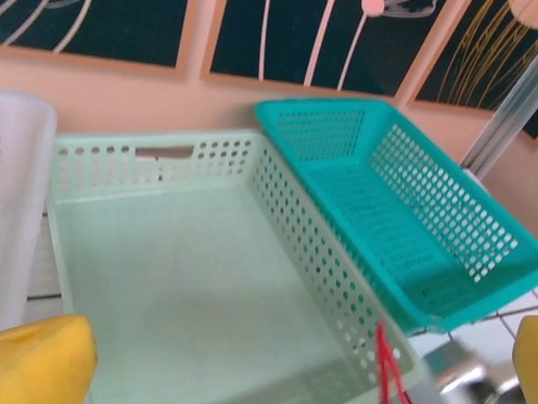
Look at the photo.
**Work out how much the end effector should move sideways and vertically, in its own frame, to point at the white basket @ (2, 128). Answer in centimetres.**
Aligning the claw with the white basket @ (2, 128) in the tool frame takes 28.9 centimetres to the left and 6.6 centimetres down.

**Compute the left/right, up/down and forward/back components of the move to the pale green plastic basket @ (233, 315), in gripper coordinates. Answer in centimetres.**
Go 6.8 centimetres to the left, 24.0 centimetres down and 25.5 centimetres forward.

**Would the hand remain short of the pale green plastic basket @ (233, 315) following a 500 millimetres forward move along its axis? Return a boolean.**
false

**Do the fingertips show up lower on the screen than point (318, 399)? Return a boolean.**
False.

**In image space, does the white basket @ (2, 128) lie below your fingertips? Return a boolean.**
False.

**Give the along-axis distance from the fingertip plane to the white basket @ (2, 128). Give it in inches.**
12.6 inches along the approach axis.

